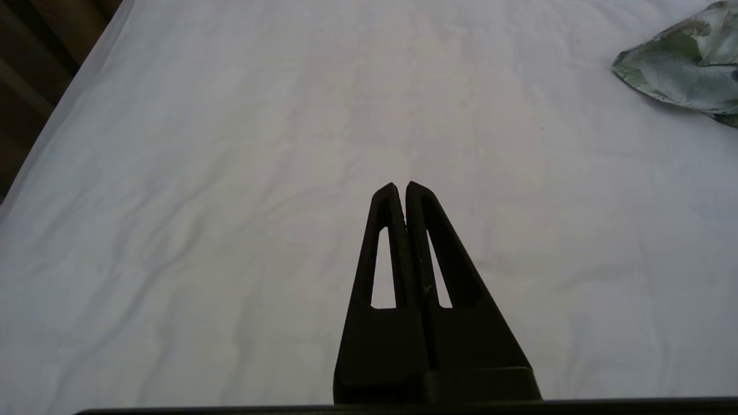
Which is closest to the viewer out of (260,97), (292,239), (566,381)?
(566,381)

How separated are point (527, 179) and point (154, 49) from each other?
474 mm

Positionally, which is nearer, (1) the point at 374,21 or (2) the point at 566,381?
(2) the point at 566,381

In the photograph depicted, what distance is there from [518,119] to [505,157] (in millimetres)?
56

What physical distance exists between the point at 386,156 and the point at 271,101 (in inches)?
5.97

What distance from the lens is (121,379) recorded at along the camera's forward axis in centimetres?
27.4

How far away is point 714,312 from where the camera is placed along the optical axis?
28.9cm

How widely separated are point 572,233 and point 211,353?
0.313m

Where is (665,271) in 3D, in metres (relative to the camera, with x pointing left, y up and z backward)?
(-0.244, -0.049, -0.307)

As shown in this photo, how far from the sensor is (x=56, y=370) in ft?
0.918

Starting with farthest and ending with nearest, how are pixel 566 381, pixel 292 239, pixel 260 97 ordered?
pixel 260 97, pixel 292 239, pixel 566 381

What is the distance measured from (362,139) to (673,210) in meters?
0.296

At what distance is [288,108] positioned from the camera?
41.6cm

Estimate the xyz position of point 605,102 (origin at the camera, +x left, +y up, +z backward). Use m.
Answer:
(-0.259, 0.121, -0.410)

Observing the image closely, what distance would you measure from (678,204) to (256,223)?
0.385m

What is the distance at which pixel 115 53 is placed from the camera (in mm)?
471

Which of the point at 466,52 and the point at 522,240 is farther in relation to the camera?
the point at 466,52

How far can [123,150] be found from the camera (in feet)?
1.274

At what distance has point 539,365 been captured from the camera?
27.1cm

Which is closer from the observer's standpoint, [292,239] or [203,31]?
[292,239]

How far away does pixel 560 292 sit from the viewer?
0.982 feet

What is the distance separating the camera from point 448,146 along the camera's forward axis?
38.2 centimetres

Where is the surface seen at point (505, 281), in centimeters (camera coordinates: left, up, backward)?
(-11.0, -5.6, -30.5)
